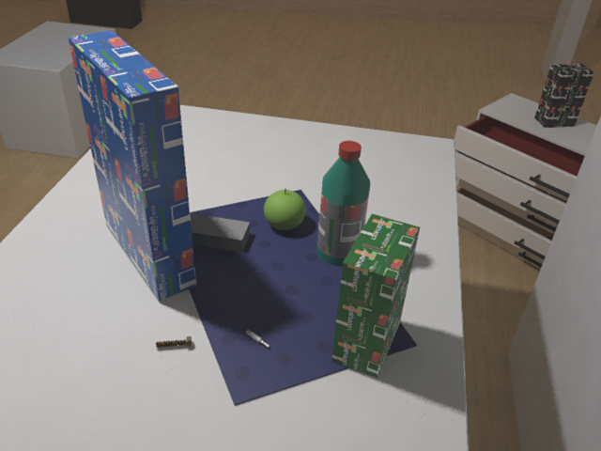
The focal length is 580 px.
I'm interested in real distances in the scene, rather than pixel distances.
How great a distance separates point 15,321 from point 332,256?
43.3 centimetres

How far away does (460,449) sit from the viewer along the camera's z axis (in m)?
0.63

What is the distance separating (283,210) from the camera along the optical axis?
0.88 meters

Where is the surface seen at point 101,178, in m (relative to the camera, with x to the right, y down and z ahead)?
(-0.283, -0.068, 0.830)

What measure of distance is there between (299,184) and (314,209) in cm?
8.3

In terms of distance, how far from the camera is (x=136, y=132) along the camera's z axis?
0.63m

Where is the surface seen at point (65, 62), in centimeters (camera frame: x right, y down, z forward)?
(-82.3, -57.0, 203.8)

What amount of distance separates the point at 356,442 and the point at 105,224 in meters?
0.52

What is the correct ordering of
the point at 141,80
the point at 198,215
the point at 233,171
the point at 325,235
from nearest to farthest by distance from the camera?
the point at 141,80
the point at 325,235
the point at 198,215
the point at 233,171

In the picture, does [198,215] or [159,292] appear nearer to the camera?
[159,292]

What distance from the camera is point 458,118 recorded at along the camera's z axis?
101.97 inches

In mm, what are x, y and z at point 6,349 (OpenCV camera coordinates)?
(-361, 152, 714)

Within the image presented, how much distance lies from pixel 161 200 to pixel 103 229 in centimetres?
25.4

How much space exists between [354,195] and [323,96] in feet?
6.60

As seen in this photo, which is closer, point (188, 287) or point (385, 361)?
point (385, 361)

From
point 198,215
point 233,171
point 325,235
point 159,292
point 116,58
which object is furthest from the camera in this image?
point 233,171

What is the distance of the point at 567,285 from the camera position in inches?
45.58

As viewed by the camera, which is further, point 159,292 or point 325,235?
point 325,235

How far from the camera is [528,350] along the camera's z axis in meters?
1.35

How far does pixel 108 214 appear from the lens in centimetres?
87.3

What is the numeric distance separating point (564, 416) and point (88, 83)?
3.211ft

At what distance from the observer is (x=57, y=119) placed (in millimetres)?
2101

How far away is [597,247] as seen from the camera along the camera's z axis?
103.3 centimetres
